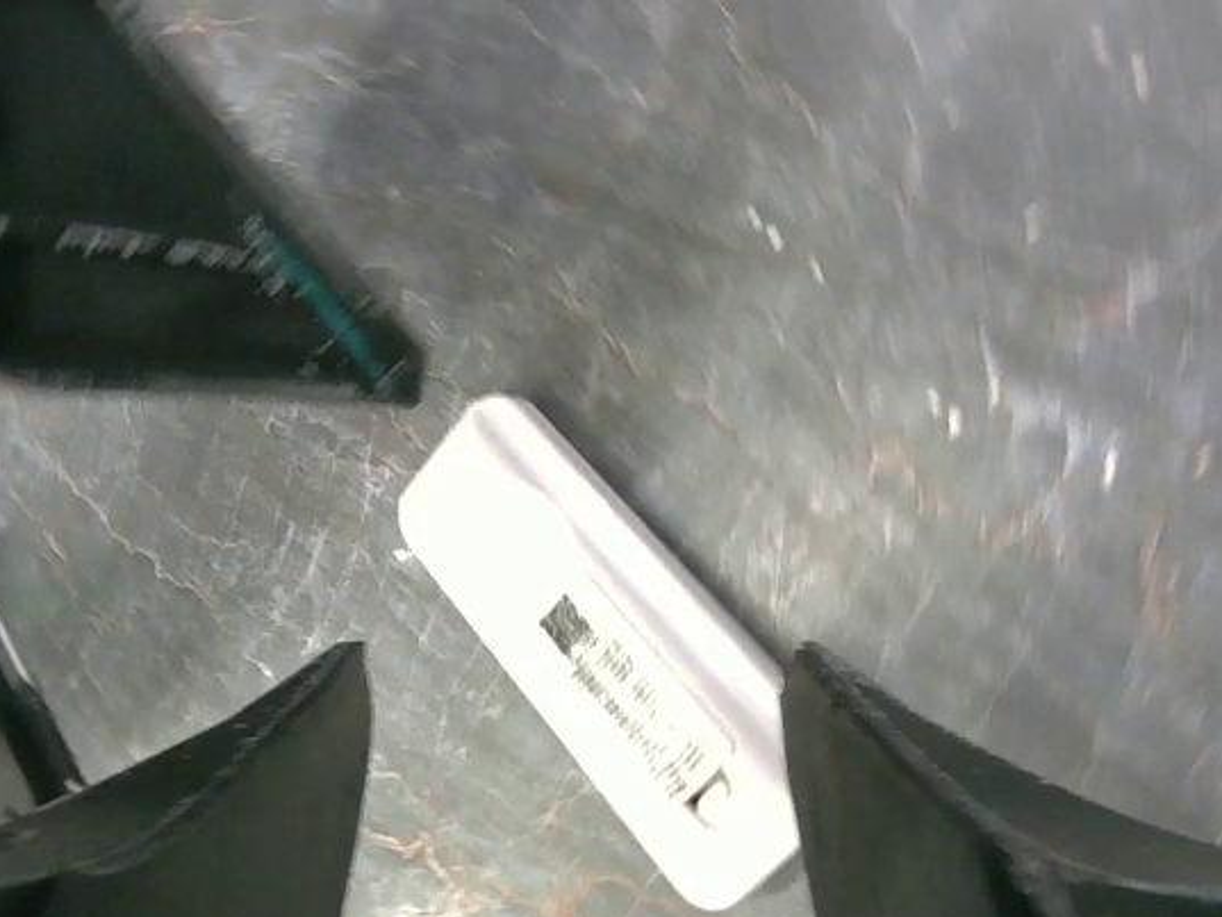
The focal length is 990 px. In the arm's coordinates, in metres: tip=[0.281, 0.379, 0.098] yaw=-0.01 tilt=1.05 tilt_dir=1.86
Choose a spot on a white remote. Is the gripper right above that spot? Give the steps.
White remote: at (649, 681)
Spot straight below the gripper: (733, 653)
Offset right in the image ≈ -0.017 m
Offset up in the image ≈ -0.006 m
Image right, in the arm's axes = (cos(yaw), sin(yaw)) = (cos(-0.01), sin(-0.01)) = (1.000, -0.010)
Image up, in the arm's axes = (-sin(yaw), cos(yaw)) = (0.010, 1.000)
Move = offset right × image right + offset up × image up = -0.017 × (1.000, -0.010) + (-0.006) × (0.010, 1.000) = (-0.017, -0.006) m
New position = tip + move = (0.281, 0.379) + (-0.017, -0.006) = (0.264, 0.373) m
Distance to move = √((-0.017)² + (-0.006)²) = 0.018 m
Lined up (within 0.02 m)? 0.018 < 0.02, so yes
